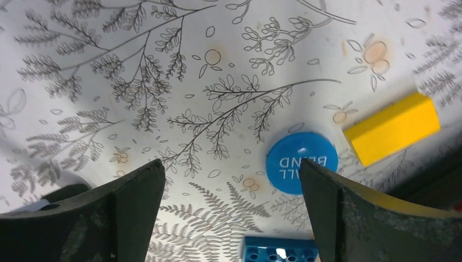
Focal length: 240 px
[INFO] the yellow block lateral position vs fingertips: Right by 10.5 centimetres
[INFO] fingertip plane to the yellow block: 1.4 centimetres
